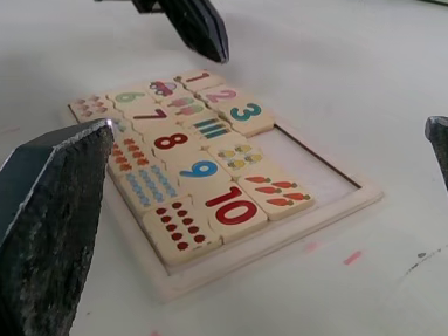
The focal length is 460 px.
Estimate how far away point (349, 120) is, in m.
0.31
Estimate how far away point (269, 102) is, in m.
0.34
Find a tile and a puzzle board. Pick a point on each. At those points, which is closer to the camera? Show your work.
Tile: pixel (177, 228), depth ~ 21.7 cm
Puzzle board: pixel (214, 185), depth ~ 24.6 cm
Comparison: 21.7 < 24.6
Answer: tile
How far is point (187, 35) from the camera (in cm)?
35.5
